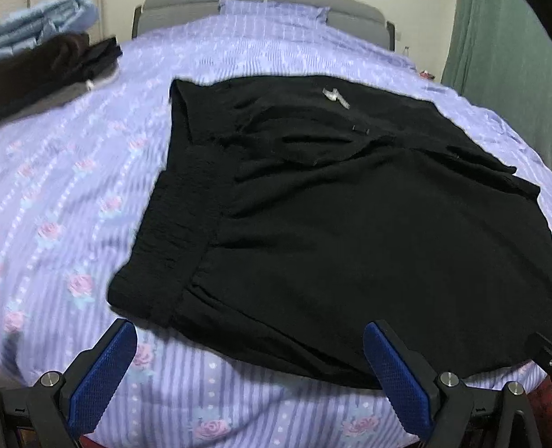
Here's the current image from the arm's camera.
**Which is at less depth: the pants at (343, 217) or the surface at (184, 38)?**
The pants at (343, 217) is nearer the lens.

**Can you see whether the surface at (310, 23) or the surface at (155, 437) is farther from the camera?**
That would be the surface at (310, 23).

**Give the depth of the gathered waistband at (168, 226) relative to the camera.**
The depth is 181 millimeters.

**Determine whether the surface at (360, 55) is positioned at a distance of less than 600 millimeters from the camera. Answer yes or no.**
No

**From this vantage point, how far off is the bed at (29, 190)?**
Maybe 199 millimeters.

